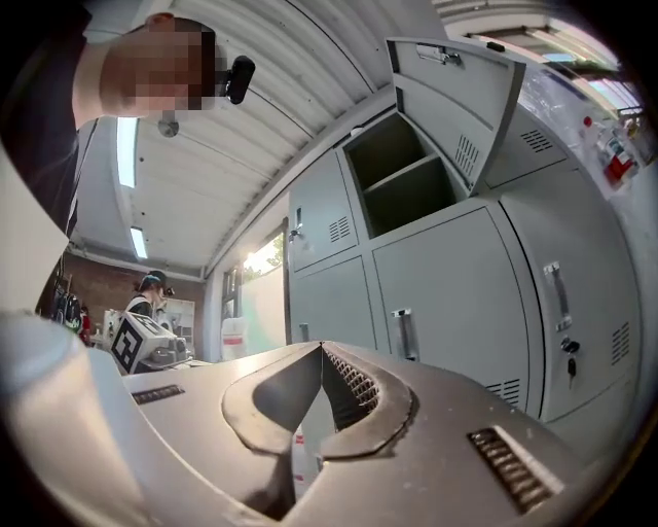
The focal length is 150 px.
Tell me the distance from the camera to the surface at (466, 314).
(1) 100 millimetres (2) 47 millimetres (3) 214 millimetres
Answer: 3
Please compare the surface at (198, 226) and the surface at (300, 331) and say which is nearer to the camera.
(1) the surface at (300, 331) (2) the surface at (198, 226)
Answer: 1
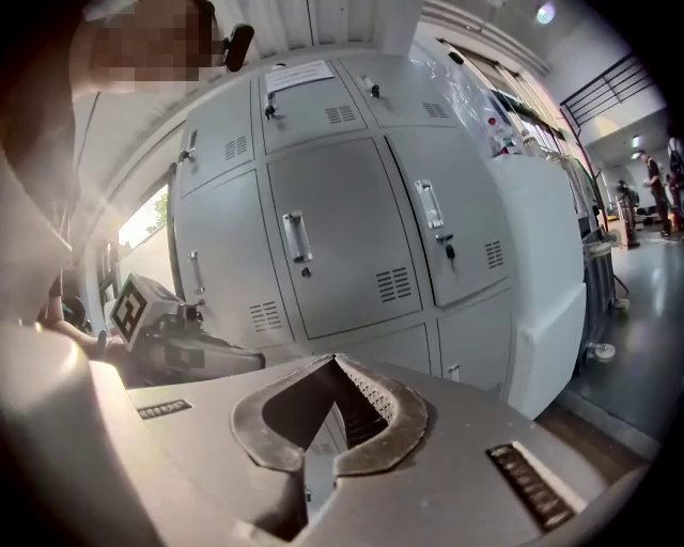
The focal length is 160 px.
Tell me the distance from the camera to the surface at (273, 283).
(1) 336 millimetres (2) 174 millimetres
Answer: 1
